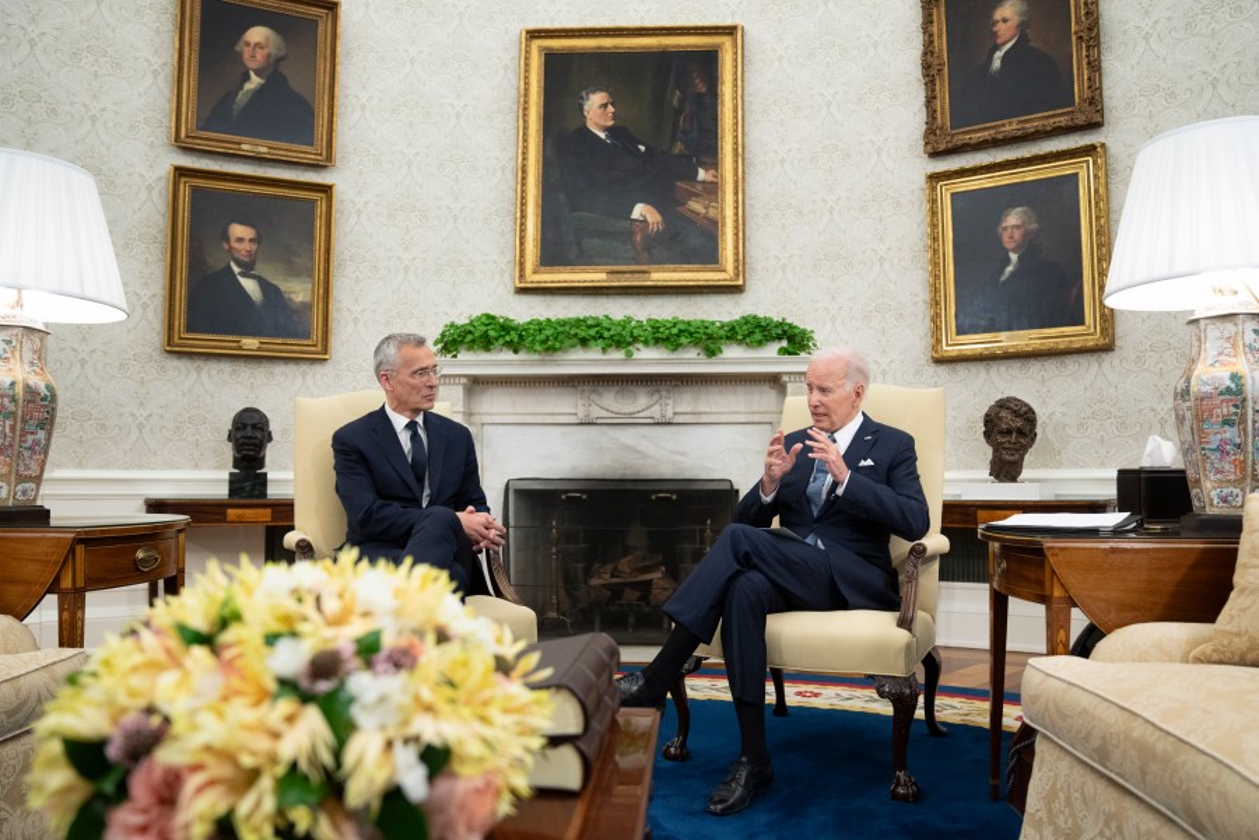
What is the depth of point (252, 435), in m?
5.109
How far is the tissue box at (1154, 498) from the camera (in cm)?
292.2
